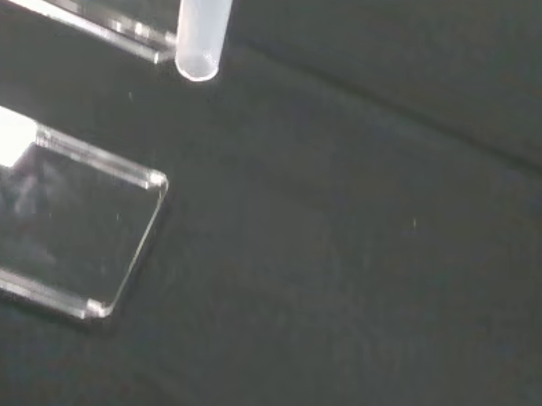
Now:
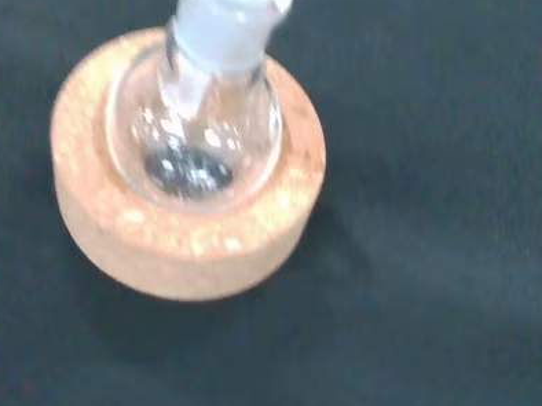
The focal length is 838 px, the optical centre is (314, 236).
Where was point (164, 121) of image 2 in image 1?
out of view
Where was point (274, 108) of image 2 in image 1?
out of view
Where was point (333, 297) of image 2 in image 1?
out of view
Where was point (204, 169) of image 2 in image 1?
out of view
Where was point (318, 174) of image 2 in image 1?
out of view
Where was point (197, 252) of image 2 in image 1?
out of view
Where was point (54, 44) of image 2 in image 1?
out of view
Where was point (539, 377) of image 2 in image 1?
out of view
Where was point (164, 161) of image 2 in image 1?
out of view
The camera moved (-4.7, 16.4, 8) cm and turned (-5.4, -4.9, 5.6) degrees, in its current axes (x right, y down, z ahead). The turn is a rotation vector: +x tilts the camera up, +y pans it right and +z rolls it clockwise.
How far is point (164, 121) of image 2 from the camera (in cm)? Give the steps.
Same point in image 1: out of view, so can't triangulate
Depth by eye ≈ 22.6 cm
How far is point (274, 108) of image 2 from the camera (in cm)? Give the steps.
Same point in image 1: out of view, so can't triangulate
Depth by eye ≈ 24.3 cm
